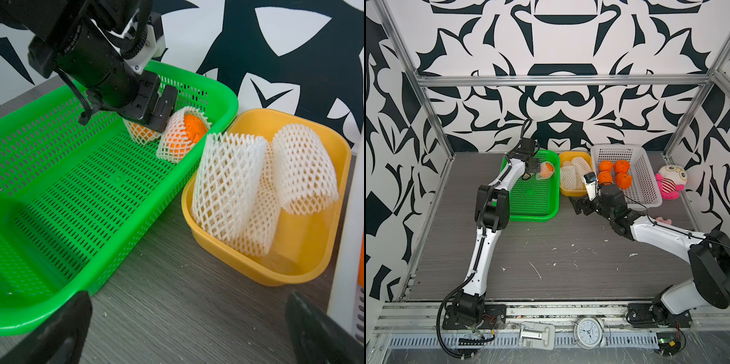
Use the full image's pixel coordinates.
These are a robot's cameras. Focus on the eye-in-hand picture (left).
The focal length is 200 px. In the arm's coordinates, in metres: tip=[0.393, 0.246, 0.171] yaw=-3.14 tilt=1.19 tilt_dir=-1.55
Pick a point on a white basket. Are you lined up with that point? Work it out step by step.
White basket: pixel (352, 195)
Going straight down, the gripper lands at: (198, 343)
Error right in the image ≈ 0.143 m
Error up in the image ≈ 0.091 m
Image right, in the arm's axes = (cos(yaw), sin(yaw)) = (cos(-3.14), sin(-3.14)) = (-1.000, -0.002)
Image up, in the arm's axes = (-sin(yaw), cos(yaw)) = (0.002, -1.000)
Move = error right × image right + error up × image up = 0.143 × (-1.000, -0.002) + 0.091 × (0.002, -1.000) = (-0.143, -0.091) m
Target = tip + move = (0.393, 0.246) + (-0.143, -0.091) = (0.250, 0.155) m
Length of the move = √((-0.143)² + (-0.091)²) = 0.169 m
Lined up (within 0.02 m)? 0.169 ≥ 0.02, so no
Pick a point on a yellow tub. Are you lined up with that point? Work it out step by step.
Yellow tub: pixel (257, 270)
Going straight down, the gripper lands at: (198, 343)
Error right in the image ≈ 0.057 m
Error up in the image ≈ 0.045 m
Image right, in the arm's axes = (cos(yaw), sin(yaw)) = (cos(-3.14), sin(-3.14)) = (-1.000, -0.002)
Image up, in the arm's axes = (-sin(yaw), cos(yaw)) = (0.002, -1.000)
Move = error right × image right + error up × image up = 0.057 × (-1.000, -0.002) + 0.045 × (0.002, -1.000) = (-0.057, -0.045) m
Target = tip + move = (0.393, 0.246) + (-0.057, -0.045) = (0.336, 0.201) m
Length of the move = √((-0.057)² + (-0.045)²) = 0.073 m
Lined up (within 0.02 m)? 0.073 ≥ 0.02, so no
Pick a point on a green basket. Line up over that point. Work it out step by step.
Green basket: pixel (5, 252)
Going straight down, the gripper lands at: (198, 343)
Error right in the image ≈ -0.222 m
Error up in the image ≈ 0.074 m
Image right, in the arm's axes = (cos(yaw), sin(yaw)) = (cos(-3.14), sin(-3.14)) = (-1.000, -0.002)
Image up, in the arm's axes = (-sin(yaw), cos(yaw)) = (0.002, -1.000)
Move = error right × image right + error up × image up = -0.222 × (-1.000, -0.002) + 0.074 × (0.002, -1.000) = (0.222, -0.074) m
Target = tip + move = (0.393, 0.246) + (0.222, -0.074) = (0.615, 0.172) m
Length of the move = √(0.222² + (-0.074)²) = 0.234 m
Lined up before moving (within 0.02 m)? 0.234 ≥ 0.02, so no
